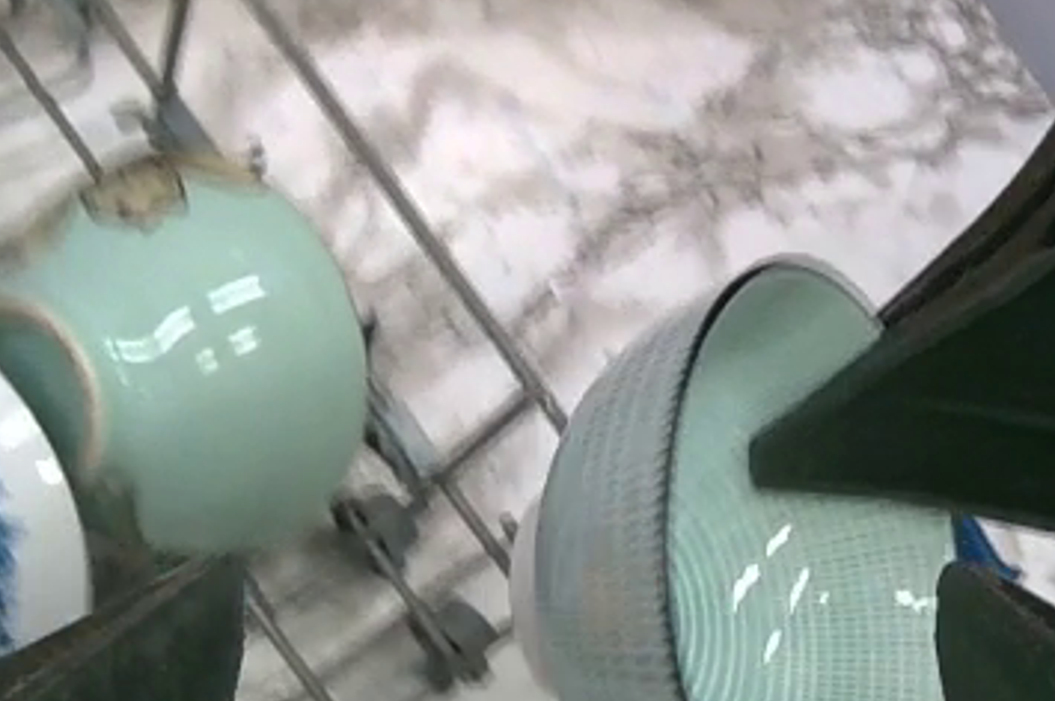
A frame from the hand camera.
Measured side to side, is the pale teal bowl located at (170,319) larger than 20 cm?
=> no
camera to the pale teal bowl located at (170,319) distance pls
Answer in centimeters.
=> 28.8
